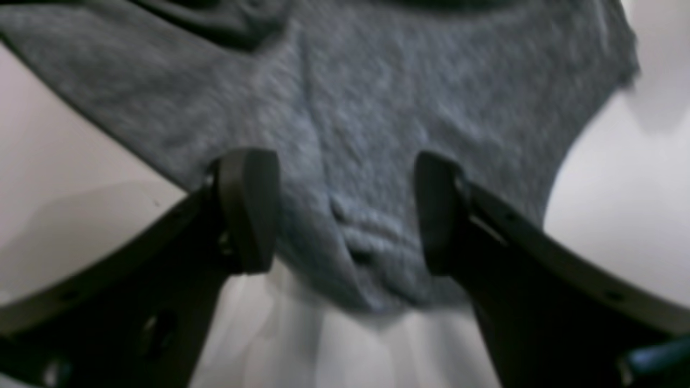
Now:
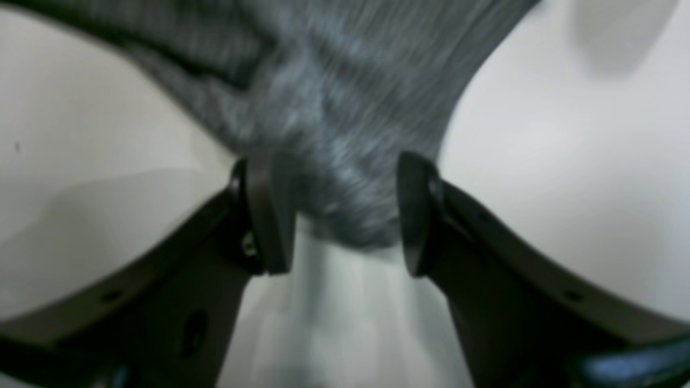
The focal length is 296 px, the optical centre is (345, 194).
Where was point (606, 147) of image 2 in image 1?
[663, 196]
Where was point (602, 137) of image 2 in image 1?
[658, 186]
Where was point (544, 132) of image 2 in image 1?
[603, 183]
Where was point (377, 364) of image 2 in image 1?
out of view
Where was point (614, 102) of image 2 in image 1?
[666, 154]
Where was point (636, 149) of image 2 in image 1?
out of view
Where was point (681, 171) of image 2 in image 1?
out of view
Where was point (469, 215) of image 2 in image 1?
on the gripper
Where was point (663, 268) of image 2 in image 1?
out of view
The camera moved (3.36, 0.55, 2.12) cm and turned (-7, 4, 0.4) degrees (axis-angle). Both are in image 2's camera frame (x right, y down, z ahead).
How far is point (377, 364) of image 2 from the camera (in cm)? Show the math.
Same point in image 1: out of view, so can't triangulate
Depth ≈ 15.6 cm
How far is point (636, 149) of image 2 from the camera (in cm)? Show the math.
Same point in image 1: out of view, so can't triangulate
Depth ≈ 19.9 cm
